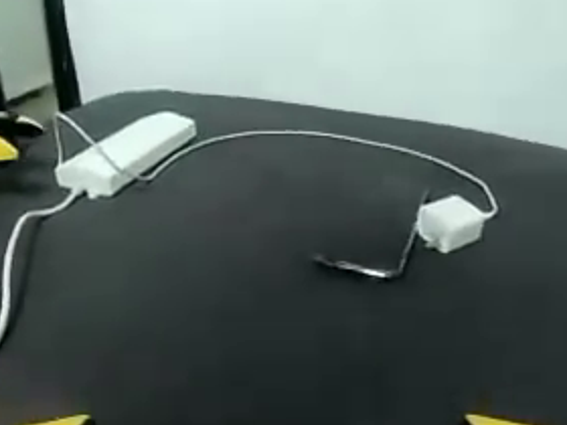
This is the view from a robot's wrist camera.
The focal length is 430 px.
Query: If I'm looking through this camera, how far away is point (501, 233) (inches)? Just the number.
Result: 14.8
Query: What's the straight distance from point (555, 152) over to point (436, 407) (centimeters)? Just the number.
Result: 50.1
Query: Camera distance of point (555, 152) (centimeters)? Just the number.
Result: 54.8
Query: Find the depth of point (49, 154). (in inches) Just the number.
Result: 24.7
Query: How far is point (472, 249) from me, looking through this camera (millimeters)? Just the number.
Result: 358
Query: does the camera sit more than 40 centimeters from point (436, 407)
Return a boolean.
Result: False
